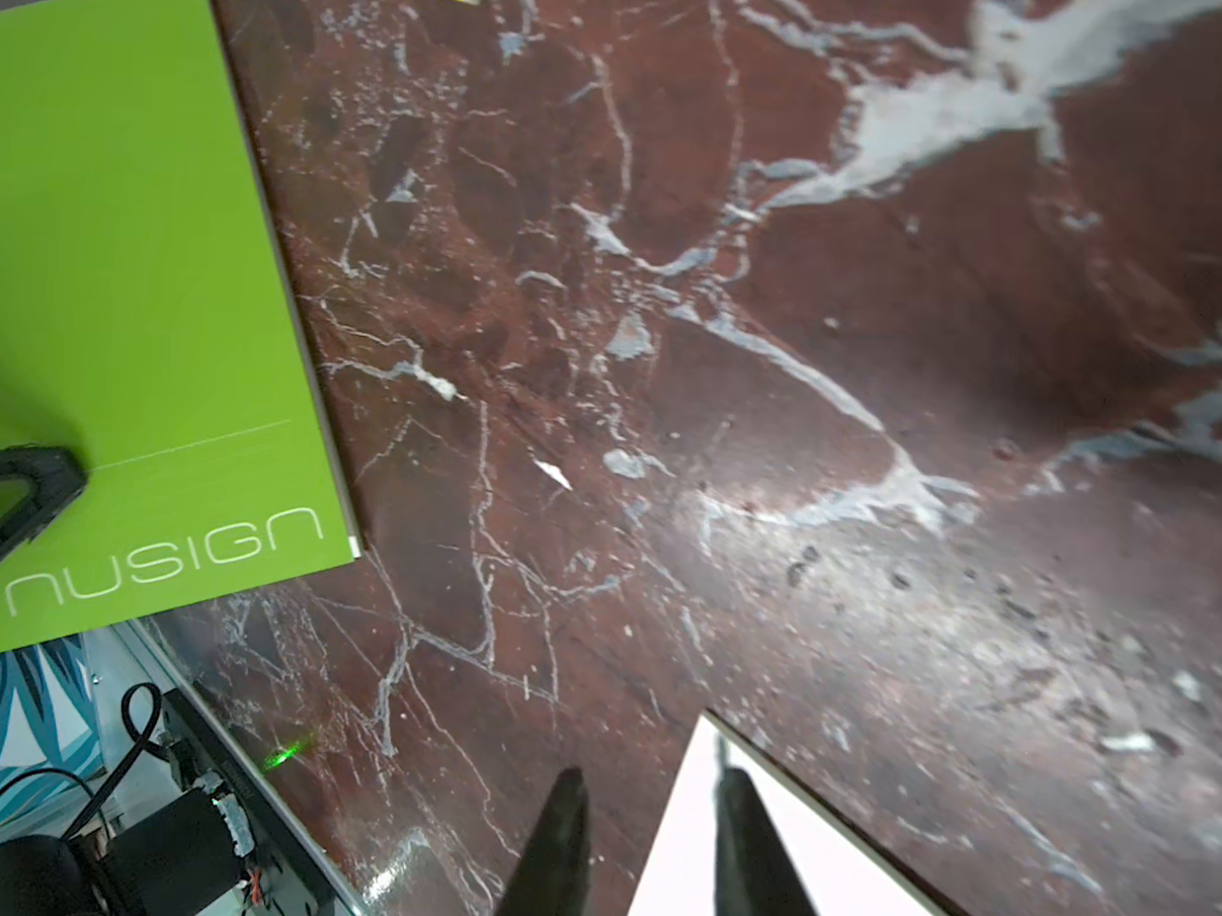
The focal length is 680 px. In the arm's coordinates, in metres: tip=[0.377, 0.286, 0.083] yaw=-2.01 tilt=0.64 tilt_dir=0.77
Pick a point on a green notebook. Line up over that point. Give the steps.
Green notebook: pixel (91, 257)
Spot straight below the gripper: (836, 589)
Offset right in the image ≈ -0.272 m
Offset up in the image ≈ 0.061 m
Image right, in the arm's axes = (cos(yaw), sin(yaw)) = (cos(-2.01), sin(-2.01)) = (-0.425, -0.905)
Image up, in the arm's axes = (-sin(yaw), cos(yaw)) = (0.905, -0.425)
Move = offset right × image right + offset up × image up = -0.272 × (-0.425, -0.905) + 0.061 × (0.905, -0.425) = (0.171, 0.220) m
New position = tip + move = (0.377, 0.286) + (0.171, 0.220) = (0.548, 0.506) m
Distance to move = √(0.171² + 0.220²) = 0.279 m
Lined up to begin with (within 0.02 m)? 0.279 ≥ 0.02, so no
